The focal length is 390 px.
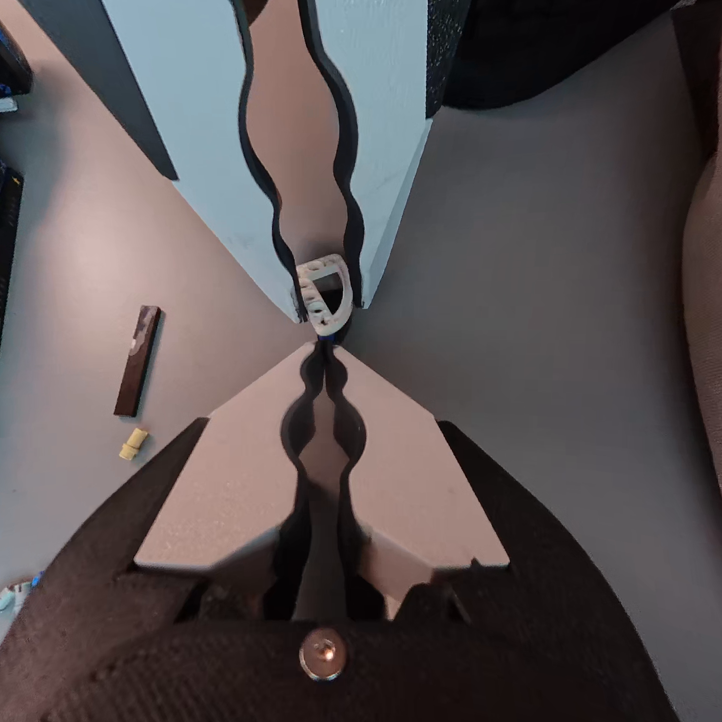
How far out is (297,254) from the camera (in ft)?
0.571

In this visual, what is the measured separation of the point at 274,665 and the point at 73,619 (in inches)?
1.23

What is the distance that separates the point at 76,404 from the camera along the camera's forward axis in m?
0.150

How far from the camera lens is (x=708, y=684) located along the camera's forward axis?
0.408ft

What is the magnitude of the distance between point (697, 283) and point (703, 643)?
11.9cm

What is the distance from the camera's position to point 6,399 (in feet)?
0.493

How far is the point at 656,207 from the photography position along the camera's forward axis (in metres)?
0.182

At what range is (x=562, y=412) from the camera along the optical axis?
0.501 feet

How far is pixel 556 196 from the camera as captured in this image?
0.184m

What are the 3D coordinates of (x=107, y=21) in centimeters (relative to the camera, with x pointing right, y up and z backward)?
(-5.1, 6.8, -7.9)

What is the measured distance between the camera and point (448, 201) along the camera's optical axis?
0.602ft

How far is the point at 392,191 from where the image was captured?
4.64 inches

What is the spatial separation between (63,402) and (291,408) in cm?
11.7

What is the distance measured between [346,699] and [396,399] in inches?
2.69

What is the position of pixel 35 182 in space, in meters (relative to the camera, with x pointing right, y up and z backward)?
(-0.161, 0.088, -0.186)

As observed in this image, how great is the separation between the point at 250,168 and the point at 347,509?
0.089 meters

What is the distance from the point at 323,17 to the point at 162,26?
3.4cm

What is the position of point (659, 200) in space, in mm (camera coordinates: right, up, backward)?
(125, 67, -183)
